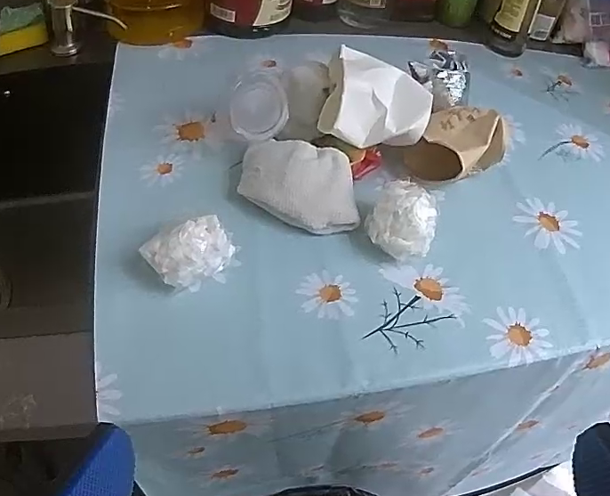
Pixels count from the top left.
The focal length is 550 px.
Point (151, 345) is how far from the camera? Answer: Estimated at 34.6 centimeters.
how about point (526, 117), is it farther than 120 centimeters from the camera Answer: No
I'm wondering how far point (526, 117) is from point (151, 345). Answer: Close to 45.7 centimeters.
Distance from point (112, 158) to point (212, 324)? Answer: About 18.6 centimeters.
